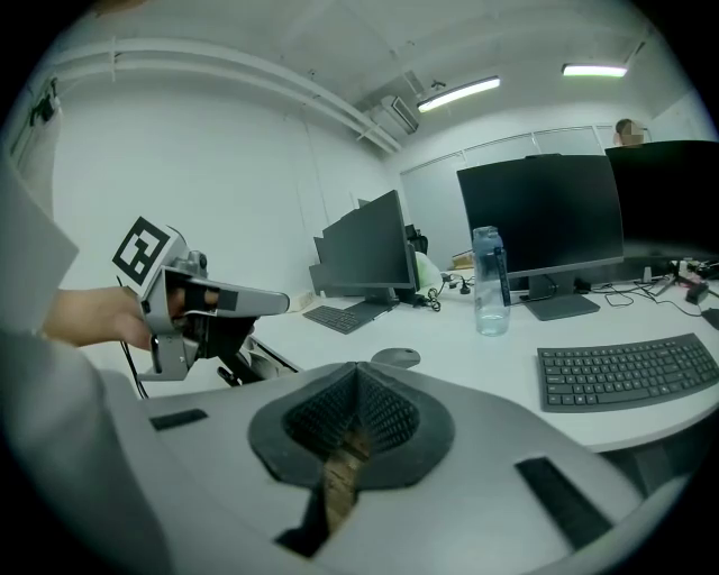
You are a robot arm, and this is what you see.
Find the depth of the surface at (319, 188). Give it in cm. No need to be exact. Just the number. 172
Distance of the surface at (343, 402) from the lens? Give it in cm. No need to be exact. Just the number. 9
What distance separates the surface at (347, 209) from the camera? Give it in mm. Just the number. 2031
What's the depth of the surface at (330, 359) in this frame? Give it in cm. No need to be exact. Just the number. 42
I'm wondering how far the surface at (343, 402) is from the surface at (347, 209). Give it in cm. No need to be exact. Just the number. 218
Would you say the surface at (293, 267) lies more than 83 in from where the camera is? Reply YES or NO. NO.
